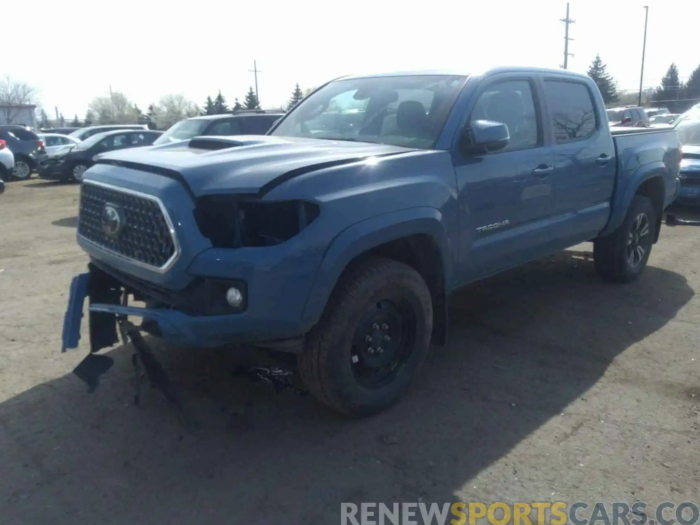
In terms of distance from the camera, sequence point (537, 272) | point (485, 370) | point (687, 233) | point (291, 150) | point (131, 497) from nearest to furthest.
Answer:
1. point (131, 497)
2. point (291, 150)
3. point (485, 370)
4. point (537, 272)
5. point (687, 233)

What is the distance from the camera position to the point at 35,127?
6375 cm

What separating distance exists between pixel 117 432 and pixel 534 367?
2727mm

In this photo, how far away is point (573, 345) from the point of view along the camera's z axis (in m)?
4.81

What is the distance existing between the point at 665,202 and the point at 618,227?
1.03 metres

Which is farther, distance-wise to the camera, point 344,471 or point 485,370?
point 485,370

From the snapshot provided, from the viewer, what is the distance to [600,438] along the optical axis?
138 inches

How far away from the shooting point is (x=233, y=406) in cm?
381

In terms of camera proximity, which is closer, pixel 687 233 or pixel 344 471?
pixel 344 471

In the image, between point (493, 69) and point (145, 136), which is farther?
point (145, 136)

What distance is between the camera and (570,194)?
5053 mm

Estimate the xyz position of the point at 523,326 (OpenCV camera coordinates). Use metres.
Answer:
(1.42, 0.53, 5.19)

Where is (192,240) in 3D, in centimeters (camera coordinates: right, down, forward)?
(-75, -10, 301)

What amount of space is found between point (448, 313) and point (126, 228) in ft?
9.85

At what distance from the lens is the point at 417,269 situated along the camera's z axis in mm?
3944

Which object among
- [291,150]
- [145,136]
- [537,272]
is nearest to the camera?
[291,150]

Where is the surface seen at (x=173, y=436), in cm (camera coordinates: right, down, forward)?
(-97, 95, 349)

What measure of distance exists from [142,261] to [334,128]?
182 cm

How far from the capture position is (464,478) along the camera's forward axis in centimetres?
315

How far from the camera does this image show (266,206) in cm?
317

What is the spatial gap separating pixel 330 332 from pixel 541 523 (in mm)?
1333

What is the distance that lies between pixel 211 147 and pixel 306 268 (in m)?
1.20

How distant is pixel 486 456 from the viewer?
334cm
